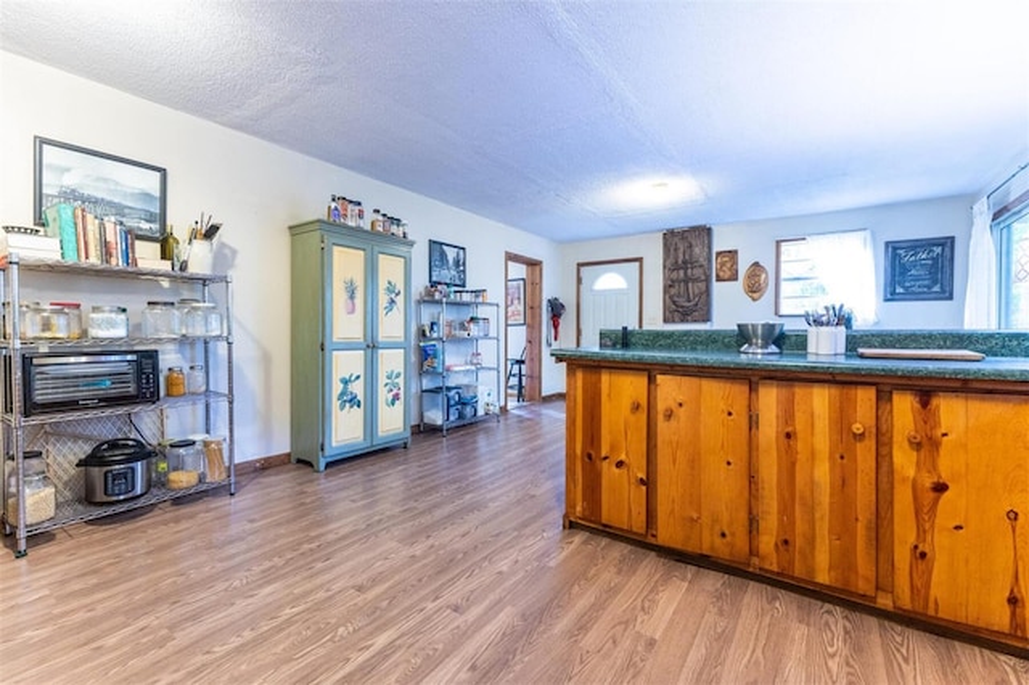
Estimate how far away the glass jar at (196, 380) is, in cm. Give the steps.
Opposite edges: (194, 363), (196, 394)
Real span ≈ 19.8 cm
Span in pixels = √((196 - 194)² + (394 - 363)²) = 31 px
Focal length ≈ 460 px
Distance from the camera = focal length × real span / span in pixels = 460 × 19.8 / 31 = 293.8 cm
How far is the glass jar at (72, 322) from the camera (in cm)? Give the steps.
Opposite edges: (68, 301), (68, 338)
Real span ≈ 19.5 cm
Span in pixels = 338 - 301 = 37 px
Distance from the camera = focal length × real span / span in pixels = 460 × 19.5 / 37 = 242.4 cm
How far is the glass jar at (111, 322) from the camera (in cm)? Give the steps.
Opposite edges: (88, 322), (128, 322)
Real span ≈ 21.9 cm
Span in pixels = 128 - 88 = 40 px
Distance from the camera = focal length × real span / span in pixels = 460 × 21.9 / 40 = 251.8 cm
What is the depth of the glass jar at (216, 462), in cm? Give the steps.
Opposite edges: (213, 437), (217, 481)
Real span ≈ 28.5 cm
Span in pixels = √((217 - 213)² + (481 - 437)²) = 44 px
Distance from the camera = focal length × real span / span in pixels = 460 × 28.5 / 44 = 298.0 cm
